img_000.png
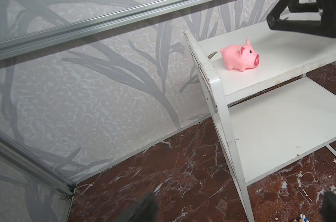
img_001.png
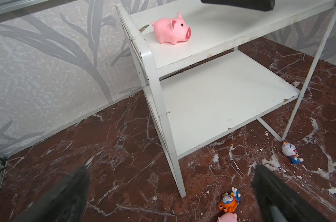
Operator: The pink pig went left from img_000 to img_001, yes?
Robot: Yes
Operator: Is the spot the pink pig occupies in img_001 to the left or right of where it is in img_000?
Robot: Left
